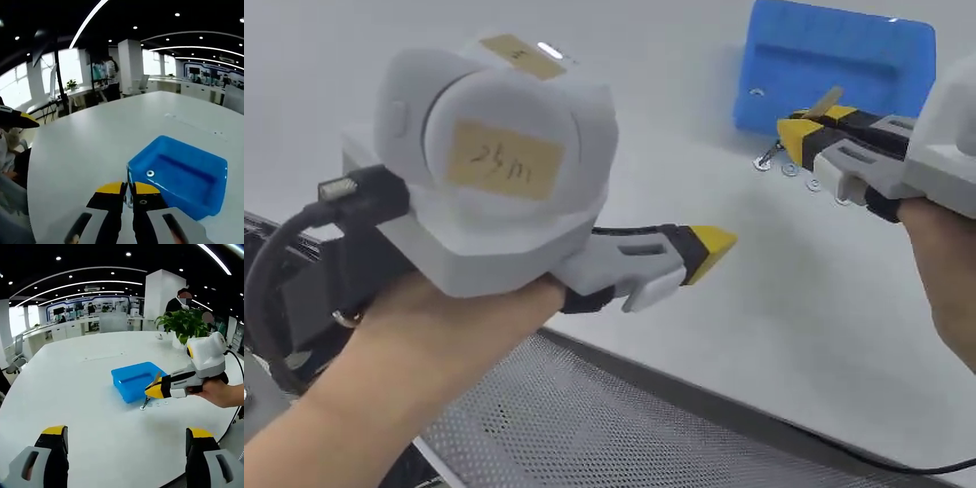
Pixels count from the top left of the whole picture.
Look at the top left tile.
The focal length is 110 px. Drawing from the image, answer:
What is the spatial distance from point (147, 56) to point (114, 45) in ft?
5.601

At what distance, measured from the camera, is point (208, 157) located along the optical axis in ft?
0.496

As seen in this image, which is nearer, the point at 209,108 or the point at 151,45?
the point at 209,108

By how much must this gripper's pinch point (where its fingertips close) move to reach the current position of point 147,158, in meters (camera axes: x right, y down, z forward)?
(0.040, 0.003, 0.082)

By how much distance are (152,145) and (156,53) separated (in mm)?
5833

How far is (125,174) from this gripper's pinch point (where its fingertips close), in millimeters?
91

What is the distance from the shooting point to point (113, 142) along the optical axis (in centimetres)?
31.2

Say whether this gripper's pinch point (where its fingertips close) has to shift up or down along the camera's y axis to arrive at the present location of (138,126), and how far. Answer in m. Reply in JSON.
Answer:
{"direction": "up", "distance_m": 0.055}

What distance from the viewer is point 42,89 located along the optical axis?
295.6 cm

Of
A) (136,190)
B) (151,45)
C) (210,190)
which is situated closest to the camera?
(136,190)

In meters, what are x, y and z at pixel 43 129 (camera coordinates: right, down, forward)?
(-0.416, 0.033, 0.463)

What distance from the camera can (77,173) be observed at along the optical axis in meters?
0.210

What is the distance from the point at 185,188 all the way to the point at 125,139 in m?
0.216

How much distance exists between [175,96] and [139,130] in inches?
24.71

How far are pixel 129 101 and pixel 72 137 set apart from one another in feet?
1.528

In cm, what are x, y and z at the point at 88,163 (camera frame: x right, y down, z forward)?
(-8.3, 10.0, 24.3)

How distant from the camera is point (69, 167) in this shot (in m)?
0.228

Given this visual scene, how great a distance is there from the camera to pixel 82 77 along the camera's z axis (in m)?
3.741

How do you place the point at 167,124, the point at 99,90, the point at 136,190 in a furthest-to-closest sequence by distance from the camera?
the point at 99,90
the point at 167,124
the point at 136,190

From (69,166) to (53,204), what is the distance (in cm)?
11.3

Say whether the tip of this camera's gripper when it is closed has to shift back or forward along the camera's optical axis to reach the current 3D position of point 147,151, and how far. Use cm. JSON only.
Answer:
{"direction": "forward", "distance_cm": 8.3}

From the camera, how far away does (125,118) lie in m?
0.466

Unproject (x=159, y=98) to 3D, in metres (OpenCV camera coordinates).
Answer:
(0.275, -0.179, 0.753)

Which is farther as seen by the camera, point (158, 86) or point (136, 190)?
point (158, 86)

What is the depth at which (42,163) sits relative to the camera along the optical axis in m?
0.239

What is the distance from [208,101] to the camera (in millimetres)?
1704

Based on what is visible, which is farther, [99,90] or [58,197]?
[99,90]
